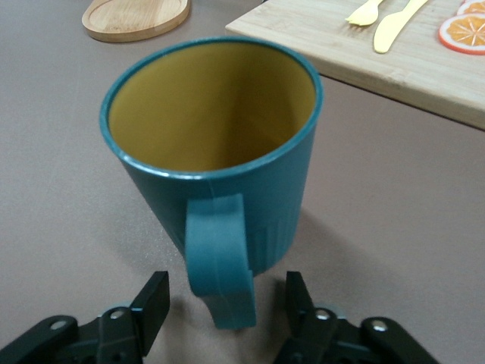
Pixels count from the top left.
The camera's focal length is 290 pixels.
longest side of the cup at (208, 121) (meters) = 0.11
